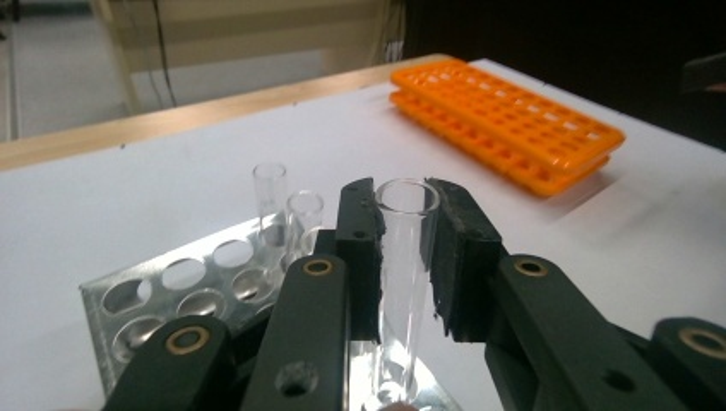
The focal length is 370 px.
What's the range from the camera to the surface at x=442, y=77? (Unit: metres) Around 0.459 metres.
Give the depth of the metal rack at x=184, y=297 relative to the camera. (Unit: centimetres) Around 15.8 centimetres.
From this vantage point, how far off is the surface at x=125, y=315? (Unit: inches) Around 5.9 inches.
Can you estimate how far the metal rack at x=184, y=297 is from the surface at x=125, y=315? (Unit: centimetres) Around 2.3 centimetres.
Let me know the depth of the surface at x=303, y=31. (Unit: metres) Around 1.637 metres.
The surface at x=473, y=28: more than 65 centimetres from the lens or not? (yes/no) Yes.
